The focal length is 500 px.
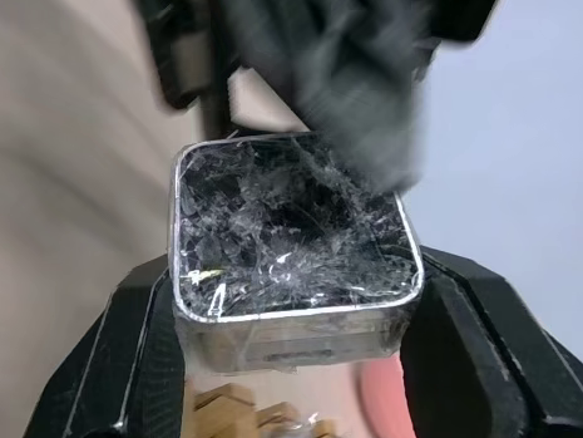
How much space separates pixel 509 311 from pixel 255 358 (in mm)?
44

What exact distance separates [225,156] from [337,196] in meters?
0.024

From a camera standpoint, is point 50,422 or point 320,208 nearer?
point 50,422

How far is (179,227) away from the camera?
0.089 meters

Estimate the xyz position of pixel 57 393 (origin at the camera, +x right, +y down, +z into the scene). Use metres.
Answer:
(-0.030, 0.023, 0.061)

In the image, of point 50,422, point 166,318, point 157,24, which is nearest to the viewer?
point 50,422

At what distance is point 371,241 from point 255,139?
0.032 meters

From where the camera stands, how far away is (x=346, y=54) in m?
0.082

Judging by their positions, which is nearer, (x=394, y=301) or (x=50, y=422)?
(x=50, y=422)

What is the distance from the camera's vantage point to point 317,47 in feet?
0.265

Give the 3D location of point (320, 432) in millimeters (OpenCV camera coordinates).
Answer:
(16, 117, 271)

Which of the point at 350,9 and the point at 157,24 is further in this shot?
the point at 157,24

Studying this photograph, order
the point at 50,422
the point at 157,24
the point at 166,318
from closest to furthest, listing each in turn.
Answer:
the point at 50,422 → the point at 166,318 → the point at 157,24

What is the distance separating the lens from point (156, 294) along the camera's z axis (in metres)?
0.077

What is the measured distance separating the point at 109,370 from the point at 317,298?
1.42 inches

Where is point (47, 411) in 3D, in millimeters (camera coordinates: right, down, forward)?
(-31, 24, 59)

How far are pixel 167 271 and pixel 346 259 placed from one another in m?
0.032

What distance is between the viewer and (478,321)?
0.071m

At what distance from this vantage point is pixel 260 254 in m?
0.088

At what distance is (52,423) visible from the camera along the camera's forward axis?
0.057m

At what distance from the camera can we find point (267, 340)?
0.288 feet

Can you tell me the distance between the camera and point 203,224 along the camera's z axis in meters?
0.090
